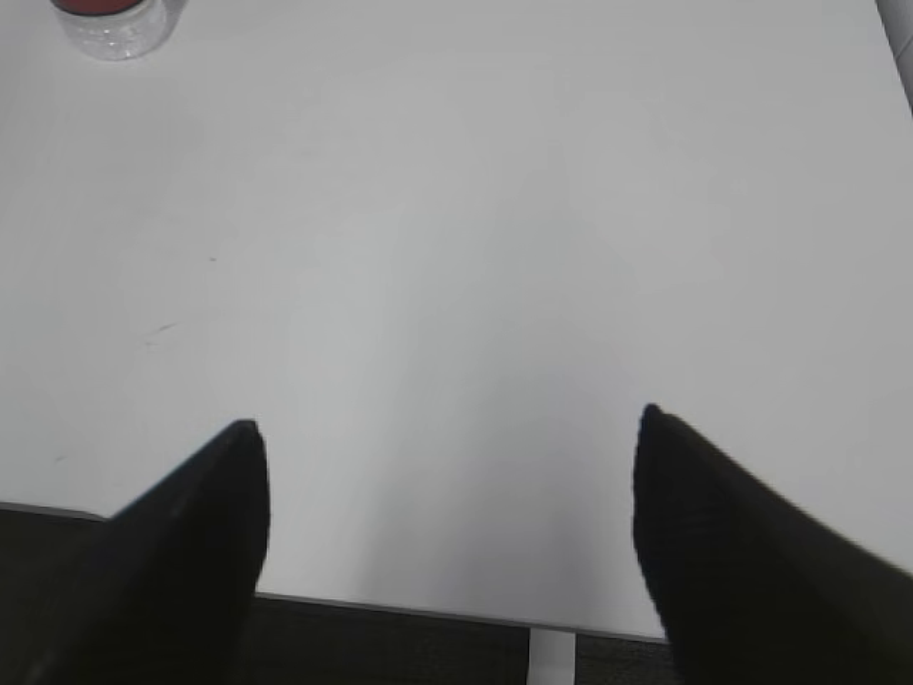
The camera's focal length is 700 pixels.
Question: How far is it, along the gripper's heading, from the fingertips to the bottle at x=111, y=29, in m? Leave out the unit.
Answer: 0.356

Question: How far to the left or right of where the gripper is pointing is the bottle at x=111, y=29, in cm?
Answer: left: 19.5

